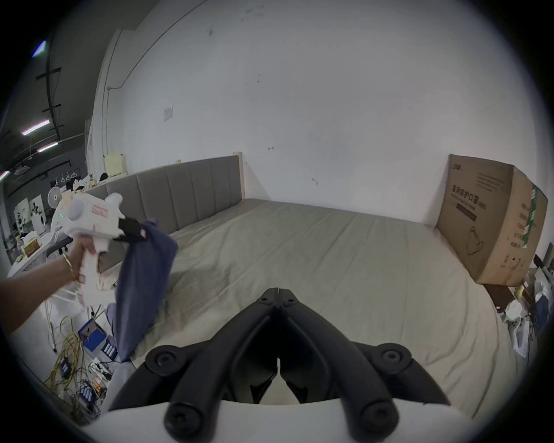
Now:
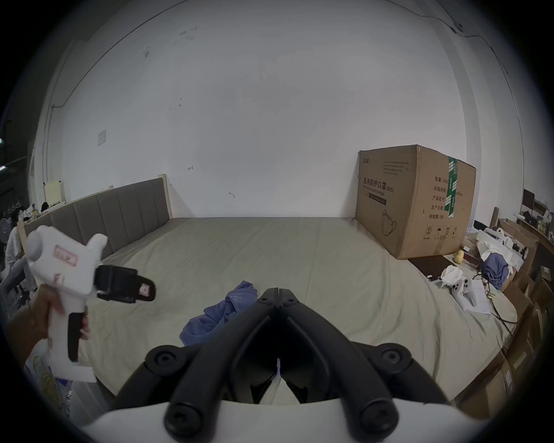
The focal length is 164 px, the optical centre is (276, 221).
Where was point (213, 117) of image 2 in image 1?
[297, 97]
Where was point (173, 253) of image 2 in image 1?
[252, 238]
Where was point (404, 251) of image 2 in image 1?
[483, 276]
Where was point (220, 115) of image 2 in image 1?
[305, 95]
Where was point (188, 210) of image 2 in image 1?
[264, 192]
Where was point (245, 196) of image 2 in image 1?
[329, 185]
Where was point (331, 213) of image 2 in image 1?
[414, 217]
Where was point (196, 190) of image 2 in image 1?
[275, 172]
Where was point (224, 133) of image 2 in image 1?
[310, 115]
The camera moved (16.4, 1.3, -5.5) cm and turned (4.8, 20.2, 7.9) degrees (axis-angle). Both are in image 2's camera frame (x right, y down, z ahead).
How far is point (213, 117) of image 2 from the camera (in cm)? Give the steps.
Same point in image 1: (297, 97)
Lens distortion: too large to triangulate
Depth ~ 98.2 cm
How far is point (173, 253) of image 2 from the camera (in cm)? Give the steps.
Same point in image 1: (252, 238)
Lens distortion: too large to triangulate
Depth ~ 67.5 cm
